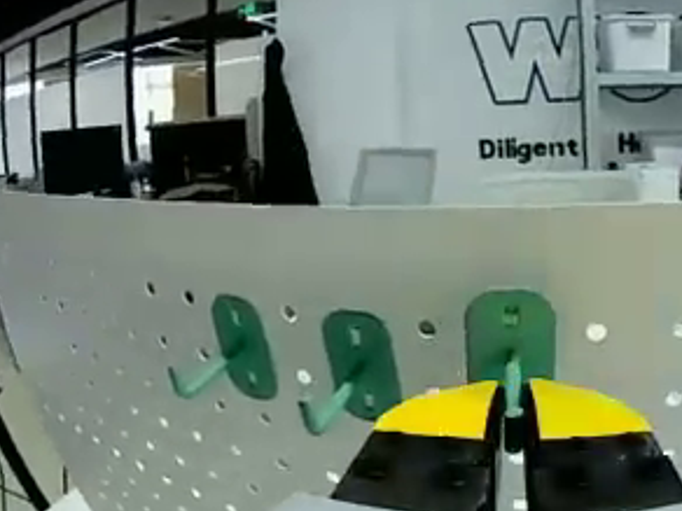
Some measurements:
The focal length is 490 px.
**Judge whether pixel (209, 185) lies more than 2 m away from the camera.**
yes

**Tell me the distance between the camera and pixel (293, 264). Report lengths in meters. Just the number.**
0.17

**Distance of pixel (582, 472) from the lens? Report lengths in meters. Just the number.**
0.07

**Compute the depth of pixel (134, 180) in camera coordinates. Report lengths in meters. Just the number.**
2.90

**Estimate depth: pixel (594, 31). Report lengths in meters. Just the number.**
1.59

**Pixel (545, 12) is how far from the camera? Report lengths in meters. Just the number.**
2.18

**Depth estimate for pixel (498, 407), please. Report lengths in meters. Just the number.**
0.10

